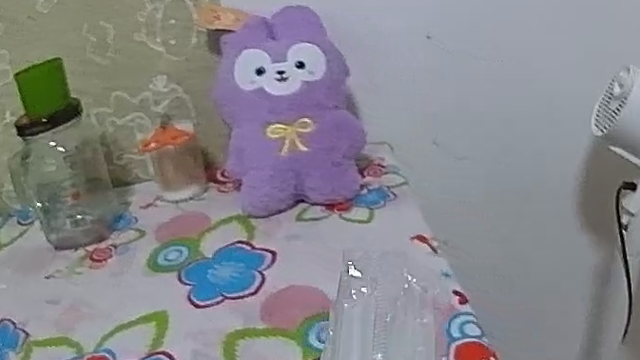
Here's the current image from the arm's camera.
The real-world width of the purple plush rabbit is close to twelve centimetres.
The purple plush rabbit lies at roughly fifty-four centimetres from the camera.
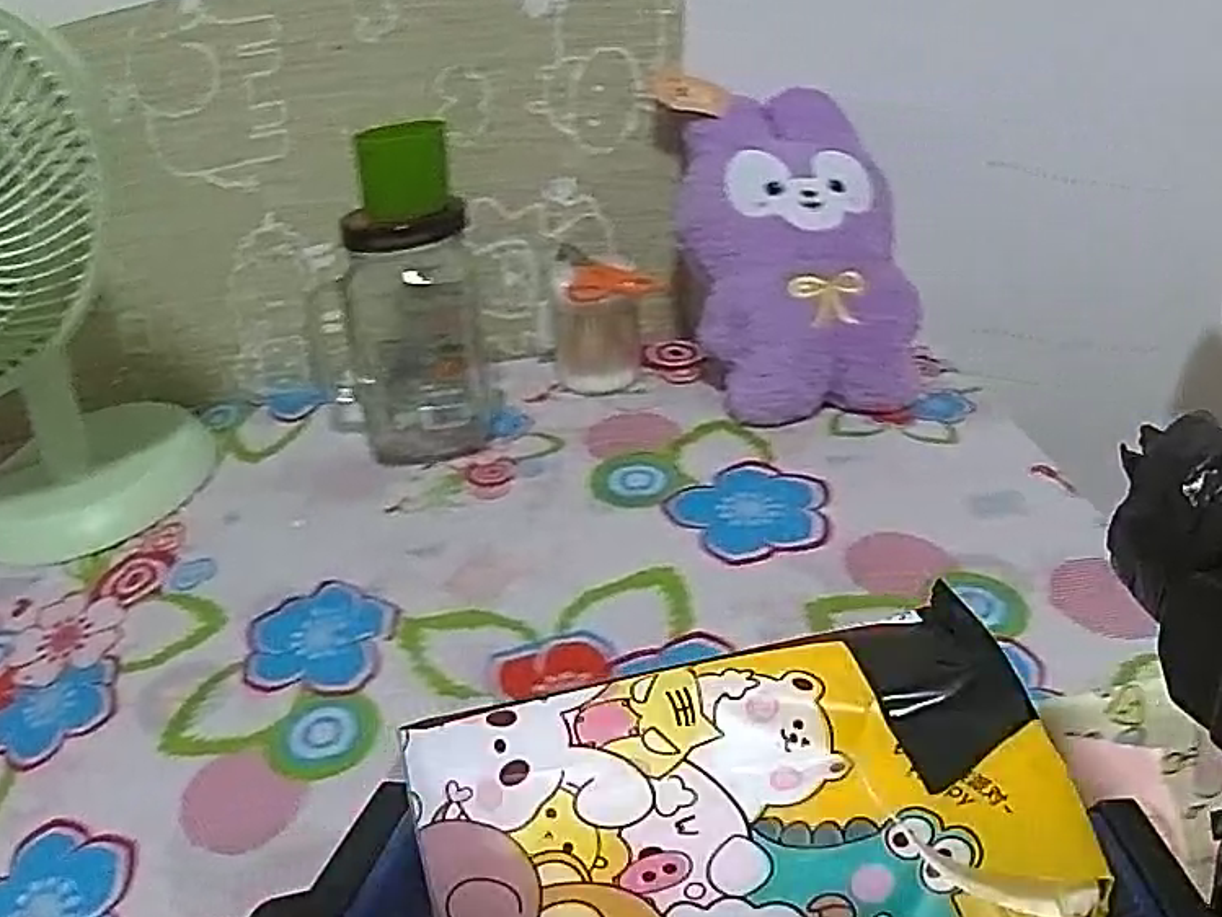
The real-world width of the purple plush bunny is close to twelve centimetres.
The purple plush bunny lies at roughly fifty-eight centimetres from the camera.
